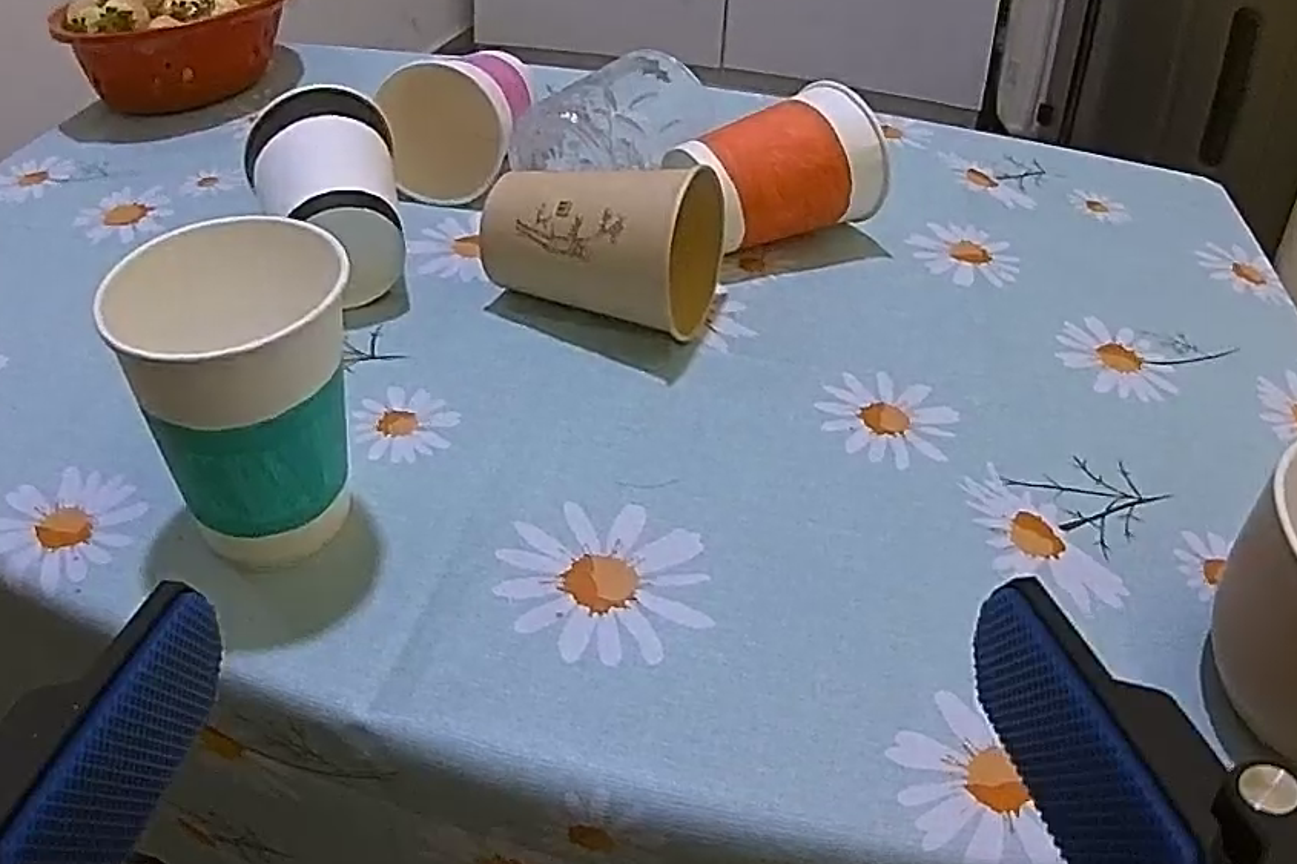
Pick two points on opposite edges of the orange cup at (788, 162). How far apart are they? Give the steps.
Real size ≈ 6.4 cm
Edge pixels: (764, 106), (818, 231)
Apparent size = √((818 - 764)² + (231 - 106)²) = 136 px
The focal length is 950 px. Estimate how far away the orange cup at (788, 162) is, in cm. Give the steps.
Distance from the camera = focal length × real size / apparent size = 950 × 6.4 / 136 = 44.7 cm
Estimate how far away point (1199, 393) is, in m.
0.36
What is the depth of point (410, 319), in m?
0.40
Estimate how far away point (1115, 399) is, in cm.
35.6
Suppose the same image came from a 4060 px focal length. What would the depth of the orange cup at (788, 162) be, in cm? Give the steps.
Distance from the camera = focal length × real size / apparent size = 4060 × 6.4 / 136 = 191.1 cm
